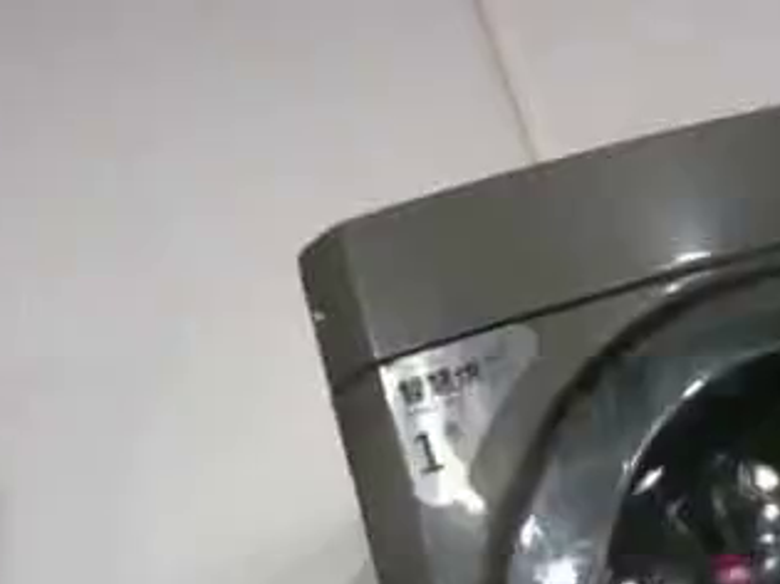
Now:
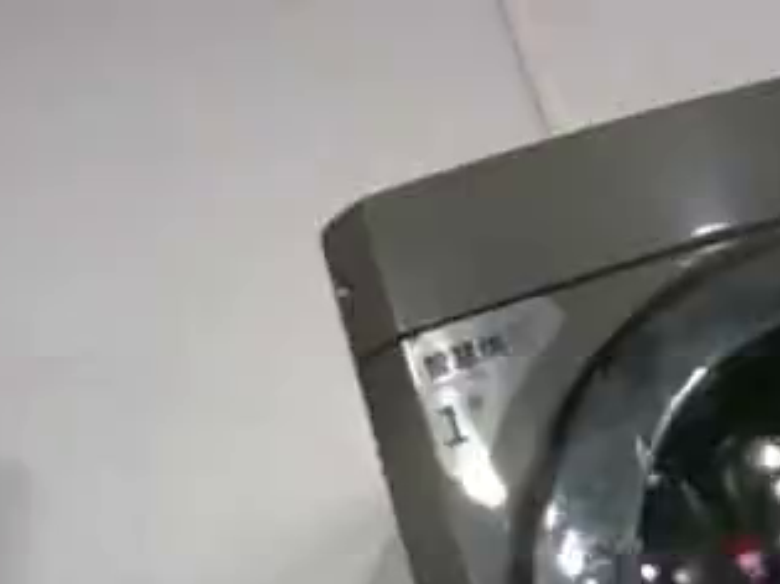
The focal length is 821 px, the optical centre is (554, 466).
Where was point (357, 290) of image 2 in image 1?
[333, 315]
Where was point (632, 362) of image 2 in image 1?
[609, 391]
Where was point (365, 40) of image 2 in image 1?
[349, 57]
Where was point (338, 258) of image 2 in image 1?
[314, 282]
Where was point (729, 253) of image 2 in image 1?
[706, 285]
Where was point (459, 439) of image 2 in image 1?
[434, 466]
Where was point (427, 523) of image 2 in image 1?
[400, 551]
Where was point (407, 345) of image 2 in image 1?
[383, 371]
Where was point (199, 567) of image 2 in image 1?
out of view
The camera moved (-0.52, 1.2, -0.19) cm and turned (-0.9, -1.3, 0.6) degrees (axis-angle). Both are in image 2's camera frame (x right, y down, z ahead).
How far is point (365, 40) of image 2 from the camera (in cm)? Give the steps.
In image 1: (349, 57)
Lens distortion: small
Without the rotation = (349, 57) rotated by (0.9, 1.3, -0.6) degrees = (363, 45)
Disparity in y = 45 − 40 = 5 px, too small to triangulate
Depth by eye ≈ 184.7 cm
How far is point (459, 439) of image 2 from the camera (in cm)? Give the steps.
In image 1: (434, 466)
Lens distortion: small
Without the rotation = (434, 466) rotated by (0.9, 1.3, -0.6) degrees = (453, 454)
Disparity in y = 454 − 439 = 15 px
Pixels from centre = 454 − 466 = -12 px
Depth = (focal length × move down − pixels from centre × move ahead) / disparity = (821 × 1.2 − (-12) × (-0.19)) / 15 = (985.2 − 2.28) / 15 = 982.92 / 15 = 65.5 cm
